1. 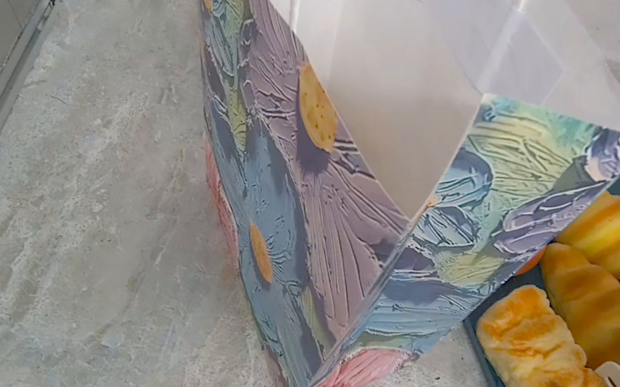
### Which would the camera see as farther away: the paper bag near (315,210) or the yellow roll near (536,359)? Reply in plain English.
Probably the yellow roll.

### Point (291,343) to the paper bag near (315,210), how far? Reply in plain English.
Looks like 12 cm.

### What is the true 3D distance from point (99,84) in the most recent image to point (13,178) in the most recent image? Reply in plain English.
About 12 cm apart.

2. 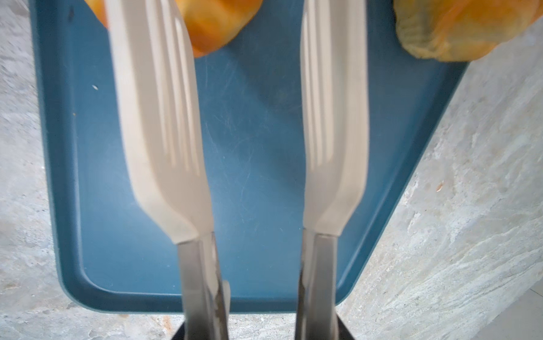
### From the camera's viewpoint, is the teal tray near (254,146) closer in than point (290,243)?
yes

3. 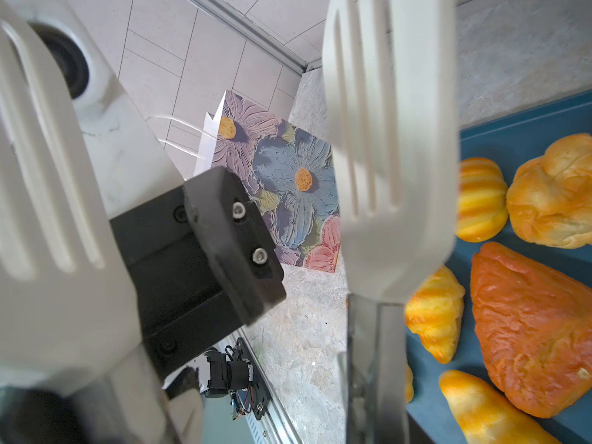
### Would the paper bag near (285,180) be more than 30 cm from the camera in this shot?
yes

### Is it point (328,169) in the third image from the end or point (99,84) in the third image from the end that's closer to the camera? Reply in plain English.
Should be point (328,169) in the third image from the end.

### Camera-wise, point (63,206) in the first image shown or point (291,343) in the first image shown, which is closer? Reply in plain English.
The closer one is point (291,343) in the first image shown.

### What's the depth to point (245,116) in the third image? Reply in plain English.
It's about 36 cm away.

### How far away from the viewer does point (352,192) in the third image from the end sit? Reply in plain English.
15 cm or so.

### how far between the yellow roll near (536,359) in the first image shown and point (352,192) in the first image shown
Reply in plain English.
About 27 cm apart.

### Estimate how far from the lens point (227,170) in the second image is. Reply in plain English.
That's 15 cm.

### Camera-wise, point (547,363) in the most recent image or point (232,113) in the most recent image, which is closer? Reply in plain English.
Point (547,363) in the most recent image is nearer the lens.

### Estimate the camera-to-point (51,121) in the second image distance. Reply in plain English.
11 cm, roughly.

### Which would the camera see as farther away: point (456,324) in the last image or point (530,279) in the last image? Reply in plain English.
Point (456,324) in the last image is further.

